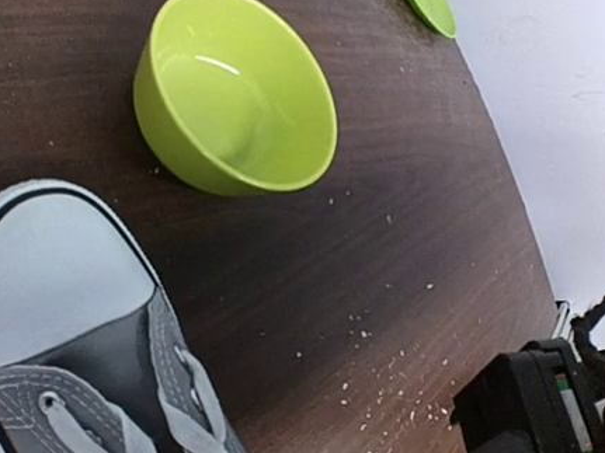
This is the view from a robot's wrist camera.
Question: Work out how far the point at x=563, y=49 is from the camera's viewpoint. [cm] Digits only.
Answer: 60.1

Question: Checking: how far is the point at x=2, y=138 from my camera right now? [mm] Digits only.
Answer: 171

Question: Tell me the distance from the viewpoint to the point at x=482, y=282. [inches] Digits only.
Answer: 18.1

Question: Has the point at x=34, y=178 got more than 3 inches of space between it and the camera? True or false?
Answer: true

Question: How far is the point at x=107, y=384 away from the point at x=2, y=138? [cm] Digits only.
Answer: 11.7

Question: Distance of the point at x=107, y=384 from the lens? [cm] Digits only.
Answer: 13.0

